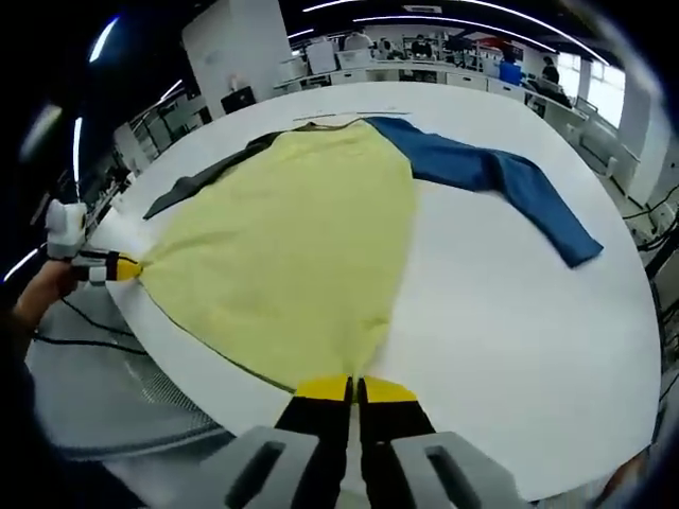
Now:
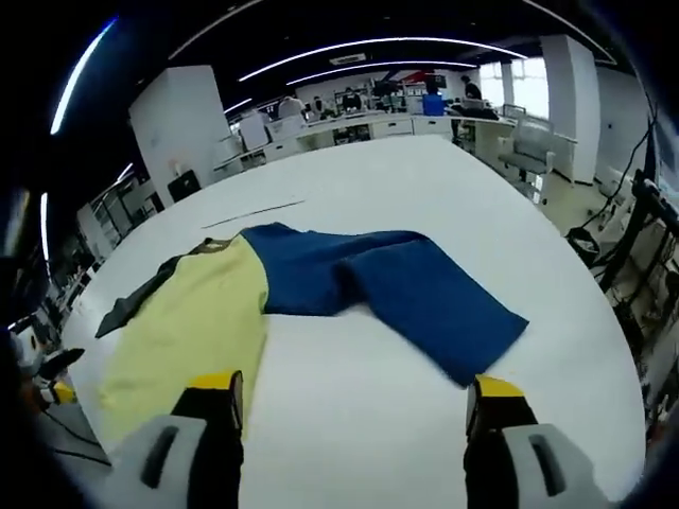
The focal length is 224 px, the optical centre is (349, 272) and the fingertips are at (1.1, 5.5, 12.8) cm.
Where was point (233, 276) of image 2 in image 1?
[363, 147]
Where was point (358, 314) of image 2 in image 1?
[498, 197]
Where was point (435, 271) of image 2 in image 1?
[546, 191]
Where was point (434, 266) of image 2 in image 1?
[545, 187]
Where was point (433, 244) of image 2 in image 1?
[542, 174]
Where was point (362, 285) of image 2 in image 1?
[502, 177]
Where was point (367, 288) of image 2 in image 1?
[505, 181]
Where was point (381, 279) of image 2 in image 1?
[514, 178]
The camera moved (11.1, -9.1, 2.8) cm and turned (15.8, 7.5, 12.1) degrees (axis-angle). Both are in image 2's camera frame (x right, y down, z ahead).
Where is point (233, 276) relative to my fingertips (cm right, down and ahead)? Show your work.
Same point in image 1: (363, 147)
Lens distortion: too large to triangulate
Estimated depth ≈ 28.0 cm
Right of the camera ≈ -16.0 cm
Down from the camera ≈ 0.6 cm
Offset = (right, down, depth) − fingertips = (-16.0, 0.6, 28.0) − (1.1, 5.5, 12.8) = (-17.1, -4.9, 15.2) cm
Between the fingers? no
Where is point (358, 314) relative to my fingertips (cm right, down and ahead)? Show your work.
Same point in image 1: (498, 197)
Lens distortion: too large to triangulate
Estimated depth ≈ 20.5 cm
Right of the camera = (x − centre x) × depth / focal length = (358 − 349) × 20.5 / 224 = 0.8 cm
Down from the camera = (y − centre y) × depth / focal length = (314 − 272) × 20.5 / 224 = 3.8 cm
Offset = (right, down, depth) − fingertips = (0.8, 3.8, 20.5) − (1.1, 5.5, 12.8) = (-0.3, -1.7, 7.7) cm
Between the fingers? no
